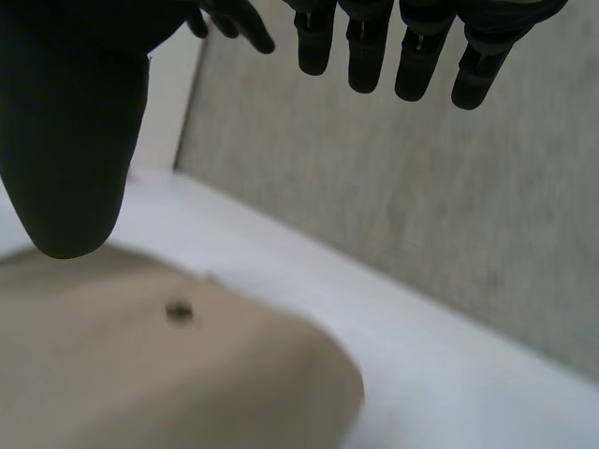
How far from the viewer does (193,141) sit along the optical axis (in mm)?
943

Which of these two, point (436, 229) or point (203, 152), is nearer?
point (436, 229)

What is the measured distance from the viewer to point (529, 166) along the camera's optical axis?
53.7 centimetres

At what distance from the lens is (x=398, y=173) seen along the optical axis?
0.647 meters

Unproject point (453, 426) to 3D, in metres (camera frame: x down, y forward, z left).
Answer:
(0.176, 0.314, -0.135)

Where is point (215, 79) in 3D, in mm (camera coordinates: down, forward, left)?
(-343, 890, 195)

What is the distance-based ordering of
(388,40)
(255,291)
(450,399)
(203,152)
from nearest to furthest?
1. (450,399)
2. (255,291)
3. (388,40)
4. (203,152)

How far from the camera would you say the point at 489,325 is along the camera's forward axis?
0.575 metres

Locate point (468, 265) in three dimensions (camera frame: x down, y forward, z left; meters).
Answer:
(0.070, 0.589, -0.276)

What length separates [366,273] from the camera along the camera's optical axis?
647mm

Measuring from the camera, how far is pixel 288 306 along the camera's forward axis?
0.429 m

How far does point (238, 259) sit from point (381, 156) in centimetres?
32.5

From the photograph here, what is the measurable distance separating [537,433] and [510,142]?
391mm

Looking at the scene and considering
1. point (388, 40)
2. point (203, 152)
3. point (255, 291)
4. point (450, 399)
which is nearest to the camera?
point (450, 399)

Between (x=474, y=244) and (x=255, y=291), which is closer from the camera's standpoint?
(x=255, y=291)

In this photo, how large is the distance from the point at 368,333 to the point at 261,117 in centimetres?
55.1

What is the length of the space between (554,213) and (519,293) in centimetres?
12.7

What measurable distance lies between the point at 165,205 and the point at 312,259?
27.2 centimetres

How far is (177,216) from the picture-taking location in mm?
605

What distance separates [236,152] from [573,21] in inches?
25.23

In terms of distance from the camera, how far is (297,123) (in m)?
0.762

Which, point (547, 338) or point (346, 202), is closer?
point (547, 338)

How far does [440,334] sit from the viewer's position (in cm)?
49.1
